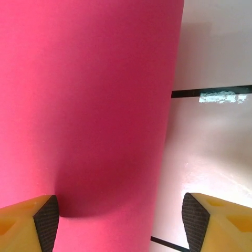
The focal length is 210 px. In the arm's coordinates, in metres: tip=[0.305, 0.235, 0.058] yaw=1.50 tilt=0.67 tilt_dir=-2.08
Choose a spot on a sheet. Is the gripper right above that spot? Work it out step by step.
Sheet: at (63, 94)
Going straight down, the gripper lands at: (122, 203)
Offset right in the image ~ -0.018 m
Offset up in the image ~ 0.049 m
Image right, in the arm's axes = (cos(yaw), sin(yaw)) = (cos(1.50), sin(1.50)) = (0.071, 0.997)
Image up, in the arm's axes = (-sin(yaw), cos(yaw)) = (-0.997, 0.071)
Move = offset right * image right + offset up * image up = -0.018 * (0.071, 0.997) + 0.049 * (-0.997, 0.071) = (-0.050, -0.014) m
Goal = tip + move = (0.305, 0.235) + (-0.050, -0.014) = (0.255, 0.221) m
Distance to move = sqrt((-0.050)**2 + (-0.014)**2) = 0.052 m
Lined up (within 0.02 m)? 0.052 >= 0.02, so no
